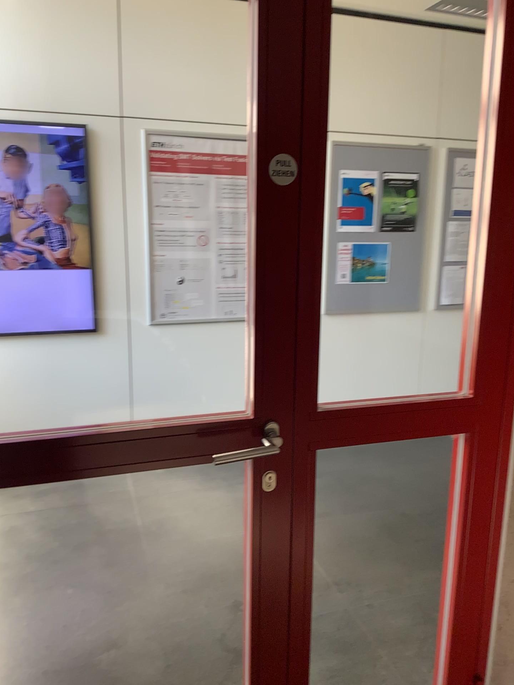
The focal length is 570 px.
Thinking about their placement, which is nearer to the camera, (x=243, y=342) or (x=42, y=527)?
(x=243, y=342)

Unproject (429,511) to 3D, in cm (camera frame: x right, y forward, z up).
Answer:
(93, 311, -92)

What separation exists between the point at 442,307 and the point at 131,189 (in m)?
2.52

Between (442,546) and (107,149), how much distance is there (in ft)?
9.50

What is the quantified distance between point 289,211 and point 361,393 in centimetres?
340

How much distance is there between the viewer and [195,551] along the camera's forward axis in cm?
269

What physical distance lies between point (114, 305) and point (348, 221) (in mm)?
1731

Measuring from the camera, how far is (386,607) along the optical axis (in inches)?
90.6

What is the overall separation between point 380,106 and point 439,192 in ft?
2.59

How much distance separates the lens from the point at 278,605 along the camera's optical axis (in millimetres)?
1332

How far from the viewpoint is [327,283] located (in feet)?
13.7

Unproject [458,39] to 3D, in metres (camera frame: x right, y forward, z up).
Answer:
(1.45, 4.12, 2.18)

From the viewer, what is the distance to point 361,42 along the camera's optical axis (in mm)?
3893

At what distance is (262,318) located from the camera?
1188mm

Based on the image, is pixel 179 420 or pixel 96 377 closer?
pixel 179 420

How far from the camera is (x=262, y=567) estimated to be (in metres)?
1.30

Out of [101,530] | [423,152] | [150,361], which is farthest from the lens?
[423,152]

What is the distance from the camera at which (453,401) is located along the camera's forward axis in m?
1.36

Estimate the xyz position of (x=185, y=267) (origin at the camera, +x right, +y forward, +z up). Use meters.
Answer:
(-0.48, 3.81, 0.50)

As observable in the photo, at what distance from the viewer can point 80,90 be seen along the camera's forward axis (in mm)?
3414

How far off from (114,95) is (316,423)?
294 cm

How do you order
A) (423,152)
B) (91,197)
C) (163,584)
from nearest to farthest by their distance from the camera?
(163,584), (91,197), (423,152)

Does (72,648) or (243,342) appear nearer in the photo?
(243,342)
